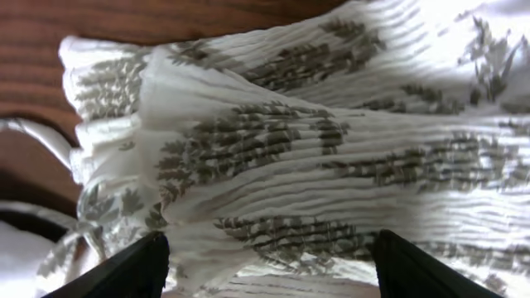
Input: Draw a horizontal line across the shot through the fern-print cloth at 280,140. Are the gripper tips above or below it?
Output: The gripper tips appear below the fern-print cloth at 280,140 in the shot.
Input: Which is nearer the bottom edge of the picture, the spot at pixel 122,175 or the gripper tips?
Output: The gripper tips are closer to the bottom edge than the spot at pixel 122,175.
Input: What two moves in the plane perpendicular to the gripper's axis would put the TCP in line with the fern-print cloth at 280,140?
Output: Go 0.6 cm to the right and 3.2 cm up.
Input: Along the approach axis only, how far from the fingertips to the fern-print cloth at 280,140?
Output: 1.9 cm along the approach axis.
